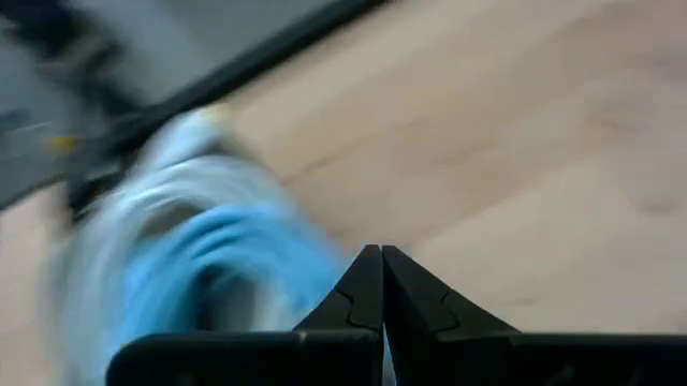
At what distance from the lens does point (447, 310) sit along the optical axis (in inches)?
2.59

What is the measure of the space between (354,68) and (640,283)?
241 mm

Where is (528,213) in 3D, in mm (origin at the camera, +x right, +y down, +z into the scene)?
(109, 10, 206)

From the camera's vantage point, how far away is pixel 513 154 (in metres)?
0.223

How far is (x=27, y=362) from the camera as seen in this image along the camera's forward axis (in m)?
0.273

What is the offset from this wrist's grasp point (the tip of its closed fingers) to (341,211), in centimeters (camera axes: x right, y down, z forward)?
(-1.3, -0.8, 13.6)

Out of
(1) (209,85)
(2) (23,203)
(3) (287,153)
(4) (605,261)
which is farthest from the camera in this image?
(2) (23,203)

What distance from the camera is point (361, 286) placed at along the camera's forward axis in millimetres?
77

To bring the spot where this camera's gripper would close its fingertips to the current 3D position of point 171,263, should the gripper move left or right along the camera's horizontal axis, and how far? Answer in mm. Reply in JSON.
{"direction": "left", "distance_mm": 108}

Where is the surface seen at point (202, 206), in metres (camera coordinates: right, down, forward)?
(-0.084, 0.006, 0.202)

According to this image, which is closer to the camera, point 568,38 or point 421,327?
point 421,327

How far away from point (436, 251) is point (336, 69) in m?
0.178

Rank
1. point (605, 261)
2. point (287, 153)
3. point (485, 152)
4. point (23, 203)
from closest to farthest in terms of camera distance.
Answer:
point (605, 261), point (485, 152), point (287, 153), point (23, 203)

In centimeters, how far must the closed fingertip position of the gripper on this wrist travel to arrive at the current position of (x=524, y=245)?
13.1

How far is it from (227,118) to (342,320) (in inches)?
11.54

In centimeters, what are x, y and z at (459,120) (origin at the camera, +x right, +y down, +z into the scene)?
(8.0, -5.4, 24.4)

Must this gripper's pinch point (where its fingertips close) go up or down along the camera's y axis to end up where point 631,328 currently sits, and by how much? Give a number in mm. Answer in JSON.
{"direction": "down", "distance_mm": 47}

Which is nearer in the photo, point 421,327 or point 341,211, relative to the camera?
point 421,327

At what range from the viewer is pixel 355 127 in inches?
10.61

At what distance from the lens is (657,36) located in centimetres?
22.2

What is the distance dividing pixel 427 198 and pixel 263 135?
0.496 ft

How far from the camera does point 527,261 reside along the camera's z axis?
19.7cm

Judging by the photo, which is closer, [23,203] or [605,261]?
[605,261]

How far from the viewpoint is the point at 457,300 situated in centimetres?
7.0

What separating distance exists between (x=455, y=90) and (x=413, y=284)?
21.1cm

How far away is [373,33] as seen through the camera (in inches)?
11.86

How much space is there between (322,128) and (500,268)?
0.542 feet
